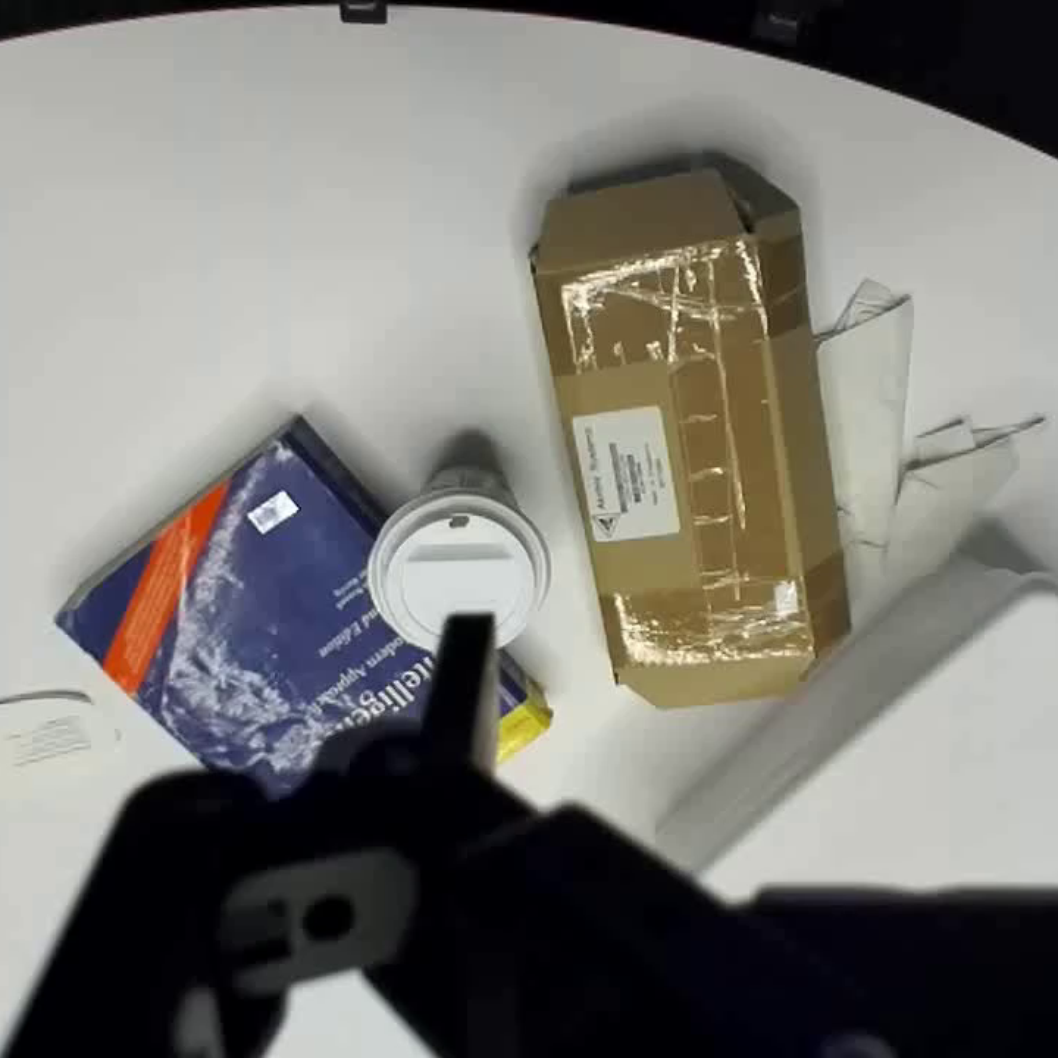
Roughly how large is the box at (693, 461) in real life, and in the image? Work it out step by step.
True span: about 30.2 cm
Opposite edges: (658, 178), (723, 700)
Span in the image = sqrt((723 - 658)^2 + (700 - 178)^2) = 526 px
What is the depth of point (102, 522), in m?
0.660
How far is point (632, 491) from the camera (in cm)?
60.9
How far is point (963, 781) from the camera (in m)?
0.590
